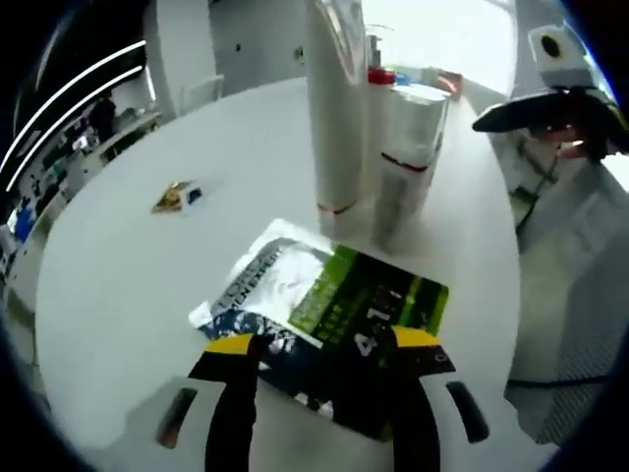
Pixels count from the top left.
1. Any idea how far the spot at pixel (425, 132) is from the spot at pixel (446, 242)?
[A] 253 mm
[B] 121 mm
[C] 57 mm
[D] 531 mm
B
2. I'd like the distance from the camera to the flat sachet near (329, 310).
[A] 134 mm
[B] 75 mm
A
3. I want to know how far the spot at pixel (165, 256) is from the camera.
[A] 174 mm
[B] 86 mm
A
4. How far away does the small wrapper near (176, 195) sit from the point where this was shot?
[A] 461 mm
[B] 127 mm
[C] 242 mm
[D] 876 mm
C
